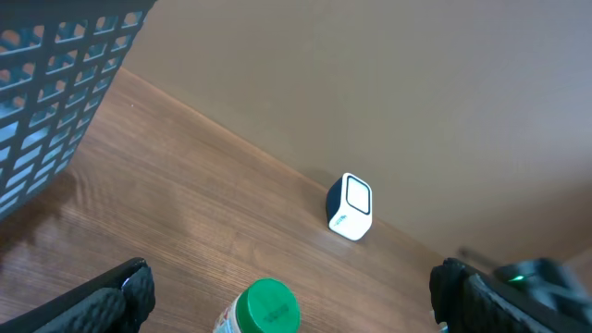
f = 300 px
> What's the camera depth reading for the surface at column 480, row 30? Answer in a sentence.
From the lens, the surface at column 480, row 30 is about 56.3 cm away.
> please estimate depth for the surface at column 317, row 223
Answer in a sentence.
The range from the camera to the surface at column 317, row 223 is 63.1 cm.
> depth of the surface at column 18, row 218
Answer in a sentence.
From the lens, the surface at column 18, row 218 is about 30.7 cm away.
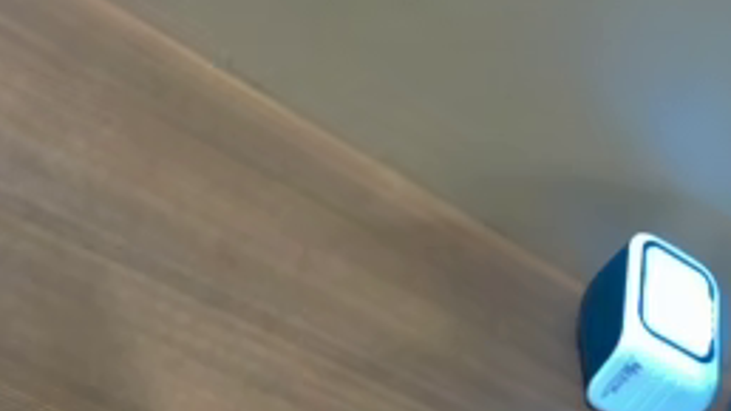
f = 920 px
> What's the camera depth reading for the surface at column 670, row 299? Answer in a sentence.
From the lens, the surface at column 670, row 299 is about 63.5 cm away.
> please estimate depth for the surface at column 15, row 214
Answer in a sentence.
The range from the camera to the surface at column 15, row 214 is 47.9 cm.
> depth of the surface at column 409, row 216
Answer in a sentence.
From the lens, the surface at column 409, row 216 is about 67.3 cm away.
